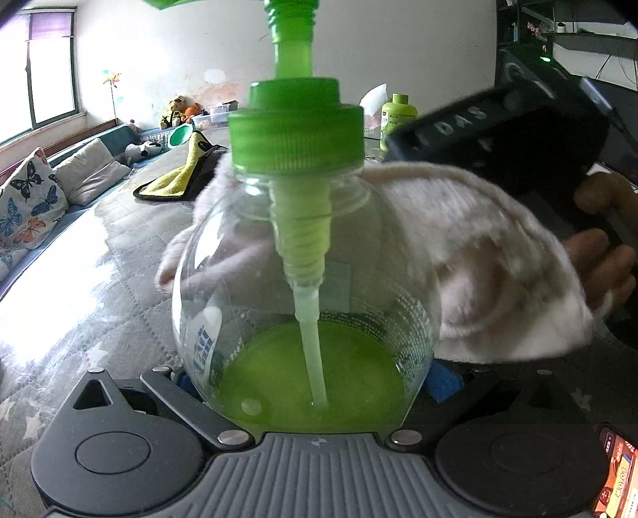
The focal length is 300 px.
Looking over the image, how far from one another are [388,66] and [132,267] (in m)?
2.70

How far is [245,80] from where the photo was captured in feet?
6.75

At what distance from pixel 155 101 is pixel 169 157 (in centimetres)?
242.3

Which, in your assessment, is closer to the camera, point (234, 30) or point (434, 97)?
point (234, 30)

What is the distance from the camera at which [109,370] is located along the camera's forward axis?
0.12m

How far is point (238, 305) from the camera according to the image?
80 millimetres

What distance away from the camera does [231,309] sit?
80 millimetres

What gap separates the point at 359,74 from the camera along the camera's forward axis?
208.6 cm

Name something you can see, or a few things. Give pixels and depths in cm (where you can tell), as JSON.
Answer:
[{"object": "pale pink towel", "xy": [478, 259]}, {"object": "pump bottle", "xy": [303, 279], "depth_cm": 7.6}, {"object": "quilted grey table", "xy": [99, 279], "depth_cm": 19.0}]

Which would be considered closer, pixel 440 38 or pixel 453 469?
pixel 453 469

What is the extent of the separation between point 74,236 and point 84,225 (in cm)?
2.7

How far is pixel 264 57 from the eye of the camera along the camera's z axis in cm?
194.7

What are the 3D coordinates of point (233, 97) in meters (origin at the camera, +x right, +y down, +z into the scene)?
(-0.773, -1.580, 2.139)

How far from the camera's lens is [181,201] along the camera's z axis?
1.006ft

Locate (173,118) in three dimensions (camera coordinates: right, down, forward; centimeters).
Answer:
(-129.9, -140.8, 208.1)

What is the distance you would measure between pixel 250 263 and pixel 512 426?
80mm

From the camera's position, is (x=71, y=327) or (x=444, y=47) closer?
(x=71, y=327)

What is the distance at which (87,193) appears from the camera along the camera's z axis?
1297mm
